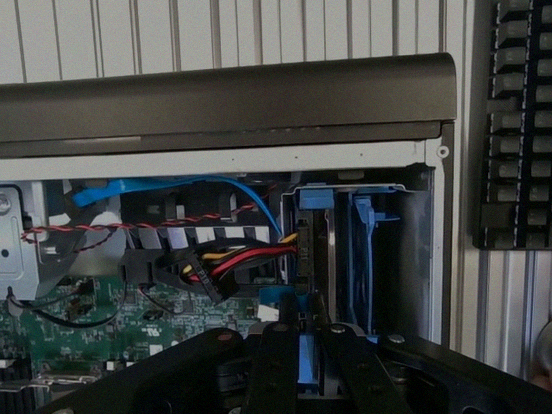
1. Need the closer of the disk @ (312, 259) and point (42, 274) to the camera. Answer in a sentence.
The disk @ (312, 259) sits closer.
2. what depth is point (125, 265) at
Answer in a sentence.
It's roughly 0.247 m from the lens.
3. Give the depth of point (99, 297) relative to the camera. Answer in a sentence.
I'd say 0.338 m.
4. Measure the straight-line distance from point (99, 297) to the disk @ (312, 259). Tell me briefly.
~0.264 m
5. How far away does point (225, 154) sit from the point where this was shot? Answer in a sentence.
Its depth is about 0.153 m.
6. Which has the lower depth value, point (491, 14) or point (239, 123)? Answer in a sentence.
Point (239, 123) sits closer.
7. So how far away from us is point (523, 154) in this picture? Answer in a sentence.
It's 0.268 m away.
